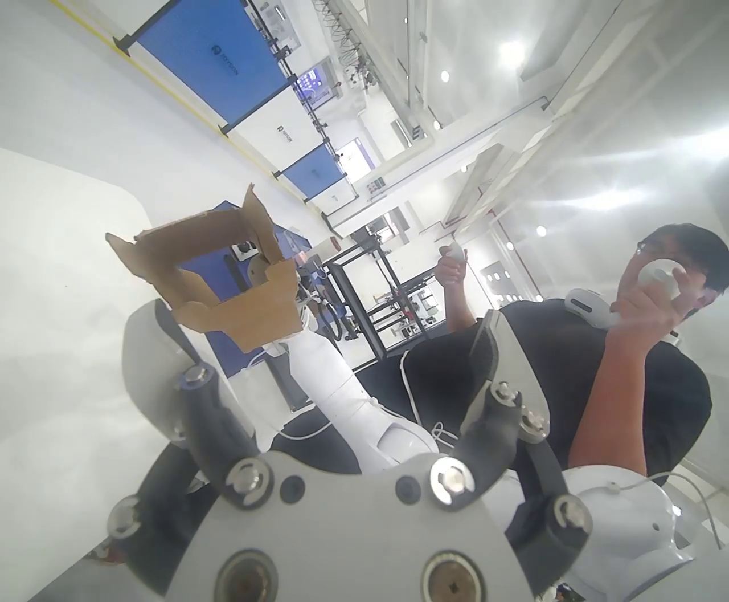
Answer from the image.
distance from camera to the spot at pixel (525, 377): 0.1 m.
the spot at pixel (508, 243) depth (from camera): 6.8 m.
depth of the spot at pixel (207, 171): 2.6 m.
